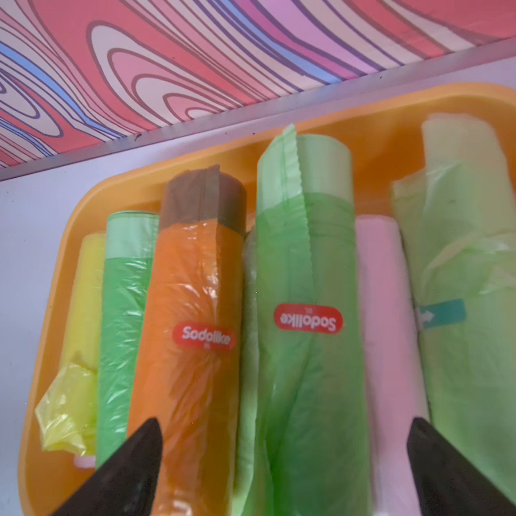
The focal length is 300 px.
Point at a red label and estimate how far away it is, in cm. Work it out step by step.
Position in the image: (314, 318)
Edges: (274, 315), (342, 321)
Size in pixels = sqrt((342 - 274)^2 + (321 - 315)^2) = 68 px
True size: about 2.6 cm
Distance = focal length * true size / size in pixels = 300 * 2.6 / 68 = 11.5 cm
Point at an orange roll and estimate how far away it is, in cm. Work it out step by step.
Position in the image: (187, 370)
Edges: (140, 345), (239, 352)
Size in pixels = sqrt((239 - 140)^2 + (352 - 345)^2) = 99 px
True size: about 4.5 cm
Distance = focal length * true size / size in pixels = 300 * 4.5 / 99 = 13.6 cm
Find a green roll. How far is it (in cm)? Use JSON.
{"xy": [497, 407], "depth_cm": 11.5}
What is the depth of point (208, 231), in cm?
14.4
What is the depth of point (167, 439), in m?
0.118
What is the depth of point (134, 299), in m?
0.193
